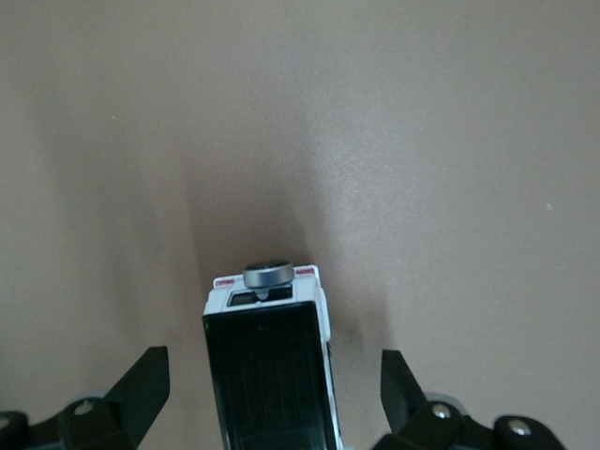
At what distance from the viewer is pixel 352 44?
0.176 meters

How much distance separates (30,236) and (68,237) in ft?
0.062

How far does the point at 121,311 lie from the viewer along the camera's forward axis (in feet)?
0.596

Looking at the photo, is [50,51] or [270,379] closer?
[270,379]

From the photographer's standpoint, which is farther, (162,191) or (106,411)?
(162,191)

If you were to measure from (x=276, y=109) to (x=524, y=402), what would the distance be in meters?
0.199

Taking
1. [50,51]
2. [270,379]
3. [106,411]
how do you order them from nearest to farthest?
[106,411], [270,379], [50,51]

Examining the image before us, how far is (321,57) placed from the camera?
0.578 ft

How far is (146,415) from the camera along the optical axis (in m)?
0.128

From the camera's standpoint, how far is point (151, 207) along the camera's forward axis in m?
0.179

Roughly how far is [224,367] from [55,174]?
0.128 m

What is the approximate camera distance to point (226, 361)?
13.3cm

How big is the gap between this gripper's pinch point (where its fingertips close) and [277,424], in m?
0.034

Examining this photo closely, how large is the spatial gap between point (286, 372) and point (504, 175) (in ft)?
0.468

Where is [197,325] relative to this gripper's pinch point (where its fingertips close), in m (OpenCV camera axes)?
(-0.042, -0.009, 0.019)

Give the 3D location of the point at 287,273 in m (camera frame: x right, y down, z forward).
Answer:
(-0.006, 0.019, 0.147)

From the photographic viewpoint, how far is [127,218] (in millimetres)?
179

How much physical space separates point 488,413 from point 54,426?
19.5cm

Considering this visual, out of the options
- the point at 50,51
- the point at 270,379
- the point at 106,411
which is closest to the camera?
the point at 106,411

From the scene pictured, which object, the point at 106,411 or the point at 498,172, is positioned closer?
the point at 106,411

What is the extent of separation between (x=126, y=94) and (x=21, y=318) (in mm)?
124

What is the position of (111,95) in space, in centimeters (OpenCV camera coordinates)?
(-9.3, -6.4, 17.5)

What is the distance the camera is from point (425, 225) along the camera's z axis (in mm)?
182

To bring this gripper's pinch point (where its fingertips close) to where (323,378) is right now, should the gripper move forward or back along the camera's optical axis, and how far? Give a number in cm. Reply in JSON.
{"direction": "back", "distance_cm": 3.1}

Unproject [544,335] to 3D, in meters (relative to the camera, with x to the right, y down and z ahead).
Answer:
(0.126, 0.057, 0.187)

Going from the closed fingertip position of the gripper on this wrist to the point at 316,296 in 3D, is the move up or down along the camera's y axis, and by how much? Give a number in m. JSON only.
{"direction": "up", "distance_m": 0.033}

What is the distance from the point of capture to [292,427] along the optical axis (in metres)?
0.133
